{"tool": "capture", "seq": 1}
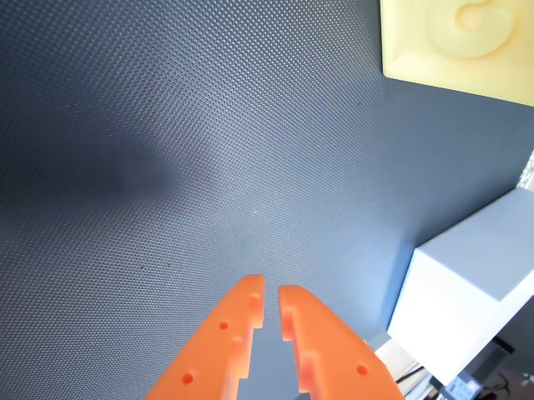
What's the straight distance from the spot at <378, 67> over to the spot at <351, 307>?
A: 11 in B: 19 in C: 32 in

A

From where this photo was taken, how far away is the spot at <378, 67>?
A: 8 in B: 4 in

A

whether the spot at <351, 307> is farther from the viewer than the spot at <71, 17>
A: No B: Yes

B

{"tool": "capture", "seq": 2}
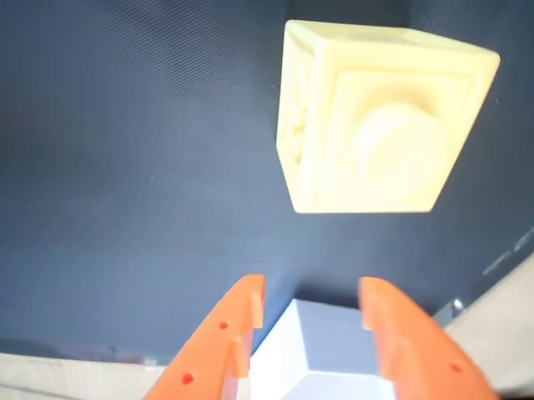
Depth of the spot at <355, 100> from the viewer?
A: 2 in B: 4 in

B

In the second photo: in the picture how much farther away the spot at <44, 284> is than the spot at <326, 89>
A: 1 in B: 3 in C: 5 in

C

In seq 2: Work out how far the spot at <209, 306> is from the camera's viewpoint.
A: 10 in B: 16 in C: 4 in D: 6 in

A

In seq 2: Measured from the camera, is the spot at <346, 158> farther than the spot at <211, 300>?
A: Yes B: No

B

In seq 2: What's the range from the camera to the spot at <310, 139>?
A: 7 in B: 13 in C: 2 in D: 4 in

D

